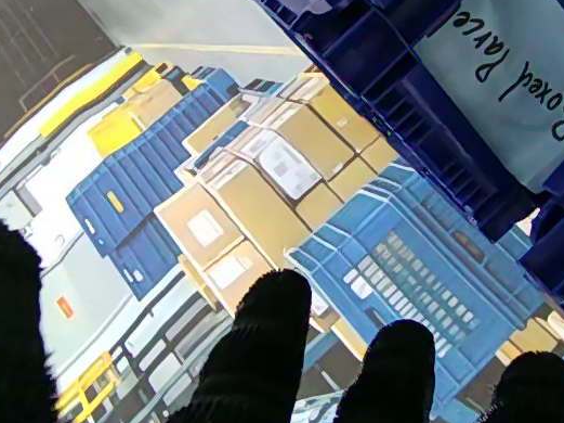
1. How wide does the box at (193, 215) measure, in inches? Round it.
About 2 inches, judging by the image.
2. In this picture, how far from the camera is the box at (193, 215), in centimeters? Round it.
Approximately 61 centimeters.
